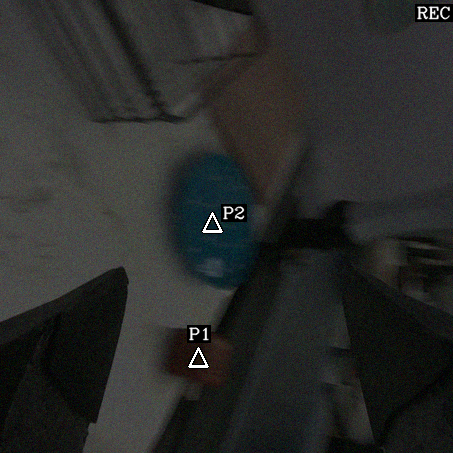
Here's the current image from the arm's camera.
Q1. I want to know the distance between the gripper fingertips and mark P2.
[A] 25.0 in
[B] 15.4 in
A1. B

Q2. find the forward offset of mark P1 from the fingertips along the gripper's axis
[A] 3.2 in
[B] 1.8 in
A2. A

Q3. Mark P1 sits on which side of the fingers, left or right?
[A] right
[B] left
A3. B

